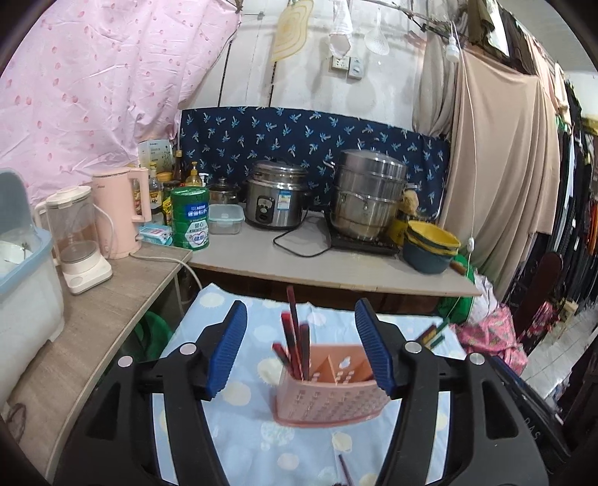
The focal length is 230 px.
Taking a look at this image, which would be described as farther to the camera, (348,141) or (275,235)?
(348,141)

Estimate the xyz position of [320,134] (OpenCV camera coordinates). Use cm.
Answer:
(9.9, -51.8, 100.9)

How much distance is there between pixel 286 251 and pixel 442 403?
639 mm

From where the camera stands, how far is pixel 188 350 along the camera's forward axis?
0.07m

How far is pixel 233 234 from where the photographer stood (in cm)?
83.1

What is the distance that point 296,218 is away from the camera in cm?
94.5

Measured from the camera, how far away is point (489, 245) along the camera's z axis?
1.02 meters

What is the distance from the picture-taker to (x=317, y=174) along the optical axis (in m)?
1.11

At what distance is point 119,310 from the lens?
0.35 metres

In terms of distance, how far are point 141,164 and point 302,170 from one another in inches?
28.75

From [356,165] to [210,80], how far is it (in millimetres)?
956

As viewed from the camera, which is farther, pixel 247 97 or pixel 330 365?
pixel 247 97

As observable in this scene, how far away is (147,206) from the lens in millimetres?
523

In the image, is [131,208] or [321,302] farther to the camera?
[321,302]

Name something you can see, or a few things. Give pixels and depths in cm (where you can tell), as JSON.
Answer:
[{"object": "blurred green stick", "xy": [437, 341], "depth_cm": 21.4}, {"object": "blue dotted cloth", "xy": [243, 430], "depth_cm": 24.8}, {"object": "rice cooker", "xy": [277, 198], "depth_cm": 85.4}, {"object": "single chopstick", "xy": [344, 467]}, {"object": "counter", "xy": [336, 273], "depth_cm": 69.4}, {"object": "pink perforated utensil holder", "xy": [329, 396], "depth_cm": 23.2}]

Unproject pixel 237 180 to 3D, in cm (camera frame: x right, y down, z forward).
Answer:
(-32.3, -32.8, 114.5)

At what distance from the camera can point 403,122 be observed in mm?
1077

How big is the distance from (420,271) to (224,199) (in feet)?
2.89
